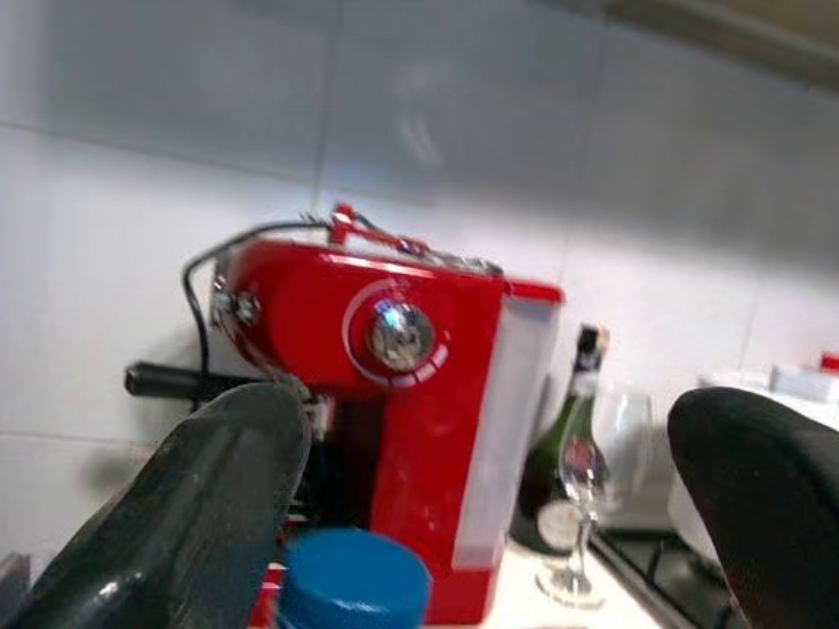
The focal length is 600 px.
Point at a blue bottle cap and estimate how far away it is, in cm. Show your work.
Location: (347, 580)
Edge pixels: (281, 589), (425, 612)
Size in pixels = sqrt((425 - 281)**2 + (612 - 589)**2) = 146 px
Actual size ~ 2.9 cm
Distance = focal length * actual size / size in pixels = 600 * 2.9 / 146 = 11.9 cm
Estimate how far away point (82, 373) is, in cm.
55.0
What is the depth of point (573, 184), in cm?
66.5
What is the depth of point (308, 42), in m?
0.56
